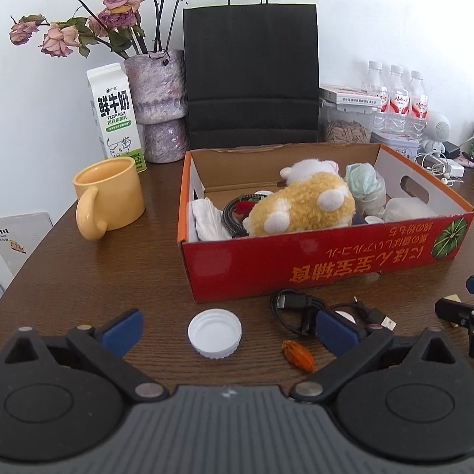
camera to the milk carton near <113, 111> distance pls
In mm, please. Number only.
436
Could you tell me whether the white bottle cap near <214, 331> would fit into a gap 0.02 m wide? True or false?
False
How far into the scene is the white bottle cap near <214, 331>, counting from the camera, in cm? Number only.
20.4
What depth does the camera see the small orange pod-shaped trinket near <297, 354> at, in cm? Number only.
18.7
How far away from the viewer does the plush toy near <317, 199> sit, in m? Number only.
0.220
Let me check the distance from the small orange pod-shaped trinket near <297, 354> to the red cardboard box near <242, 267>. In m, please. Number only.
0.082
